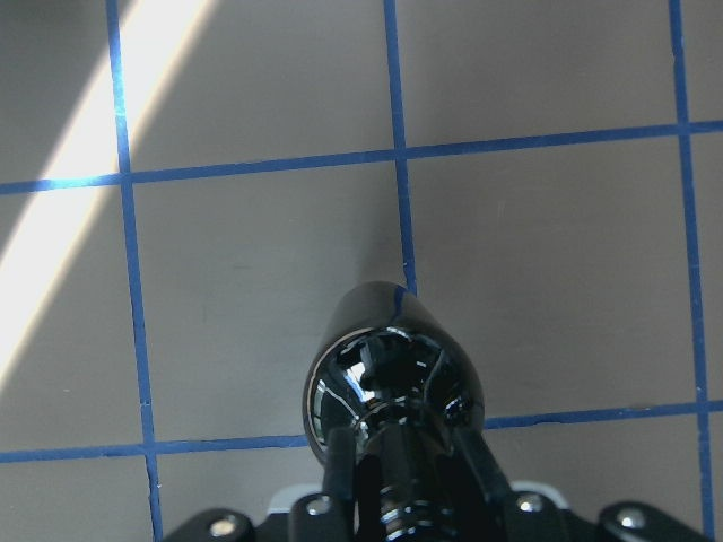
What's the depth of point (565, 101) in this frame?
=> 445 mm
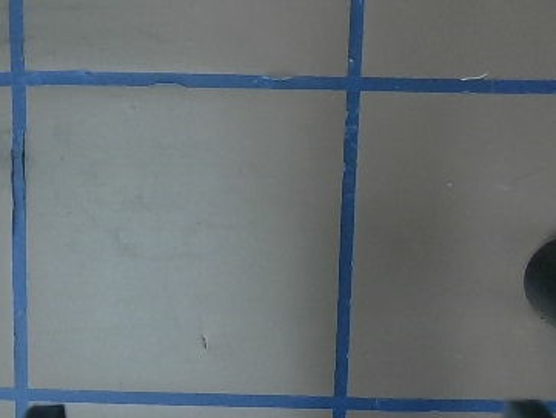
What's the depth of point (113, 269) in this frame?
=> 526 mm
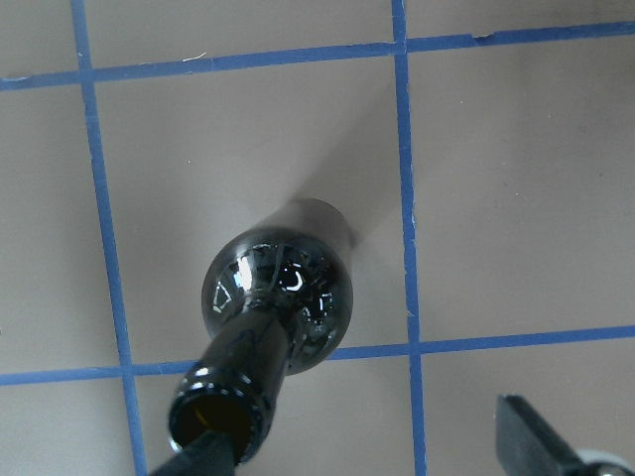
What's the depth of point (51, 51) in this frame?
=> 349 mm
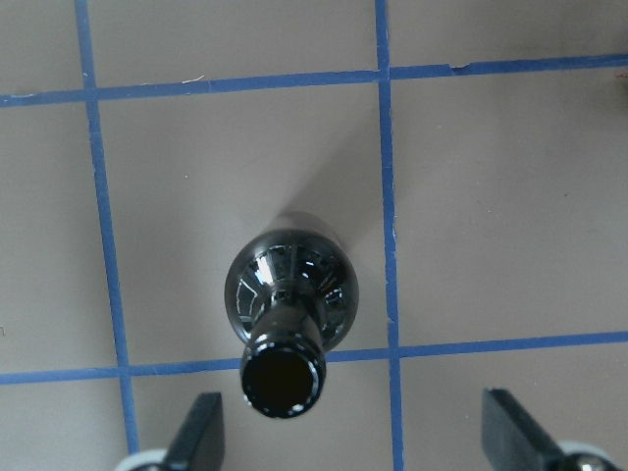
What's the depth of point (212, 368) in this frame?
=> 404 mm
